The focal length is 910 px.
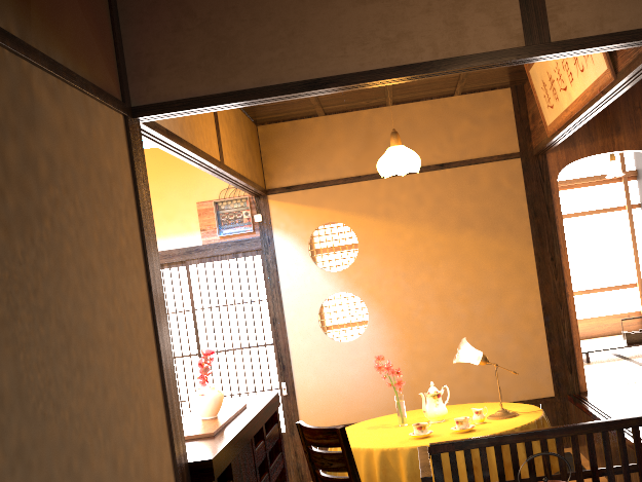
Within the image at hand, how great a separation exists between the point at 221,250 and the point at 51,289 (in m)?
5.02

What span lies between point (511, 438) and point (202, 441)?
5.11ft

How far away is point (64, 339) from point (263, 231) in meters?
4.98

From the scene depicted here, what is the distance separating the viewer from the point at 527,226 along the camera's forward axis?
24.7 feet

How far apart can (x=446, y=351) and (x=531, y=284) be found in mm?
906

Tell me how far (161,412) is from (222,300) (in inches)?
235

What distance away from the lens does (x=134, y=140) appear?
3.81m

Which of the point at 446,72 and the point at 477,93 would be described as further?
the point at 477,93

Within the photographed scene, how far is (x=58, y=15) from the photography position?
124 inches

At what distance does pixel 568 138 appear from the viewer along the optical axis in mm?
7526

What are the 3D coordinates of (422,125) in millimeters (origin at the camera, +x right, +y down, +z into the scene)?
(853, -961, 7635)

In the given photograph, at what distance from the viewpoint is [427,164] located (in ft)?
25.0

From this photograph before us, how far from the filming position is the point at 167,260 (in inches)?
306

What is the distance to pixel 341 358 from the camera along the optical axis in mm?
7626

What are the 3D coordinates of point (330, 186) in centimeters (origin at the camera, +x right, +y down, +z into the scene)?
(8, -46, 768)

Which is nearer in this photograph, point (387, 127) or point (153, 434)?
point (153, 434)

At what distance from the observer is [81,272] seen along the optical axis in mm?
2991

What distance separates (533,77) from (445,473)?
307cm

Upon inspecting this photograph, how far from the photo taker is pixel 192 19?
385cm

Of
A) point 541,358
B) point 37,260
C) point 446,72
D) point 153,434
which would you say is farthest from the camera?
point 541,358

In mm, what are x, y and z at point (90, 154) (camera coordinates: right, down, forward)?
(-815, -305, 3273)

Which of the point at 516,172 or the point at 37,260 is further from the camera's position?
the point at 516,172

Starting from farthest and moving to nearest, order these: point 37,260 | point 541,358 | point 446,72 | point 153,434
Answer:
point 541,358, point 446,72, point 153,434, point 37,260
